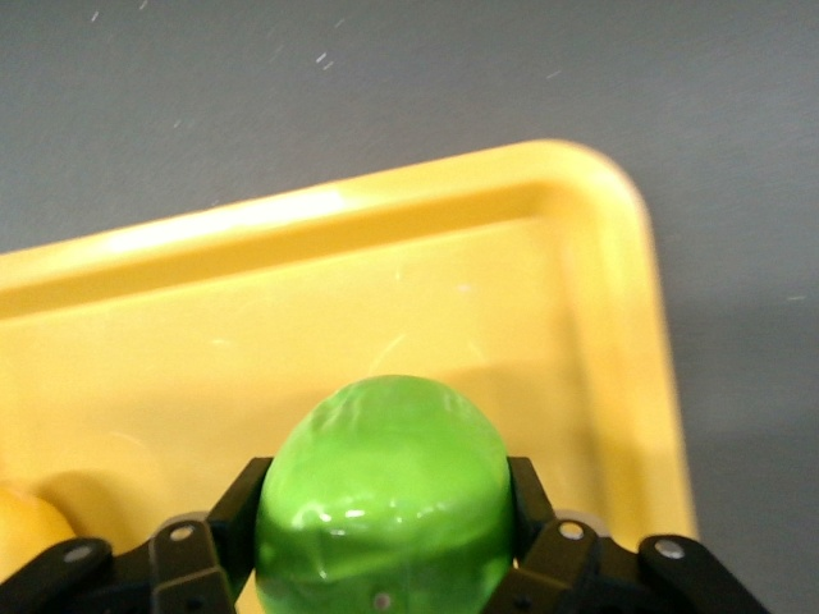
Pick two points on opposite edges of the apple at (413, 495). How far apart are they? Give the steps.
Physical size ~ 6.5 cm
Edges: (261, 495), (511, 495)
Apparent size = 511 - 261 = 250 px
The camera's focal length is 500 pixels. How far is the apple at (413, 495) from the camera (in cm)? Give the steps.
Distance = focal length * physical size / apparent size = 500 * 6.5 / 250 = 13.0 cm
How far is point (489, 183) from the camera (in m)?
0.177
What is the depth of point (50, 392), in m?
0.235
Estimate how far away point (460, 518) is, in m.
0.121
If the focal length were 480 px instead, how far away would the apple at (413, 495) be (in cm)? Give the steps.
Distance = focal length * physical size / apparent size = 480 * 6.5 / 250 = 12.5 cm
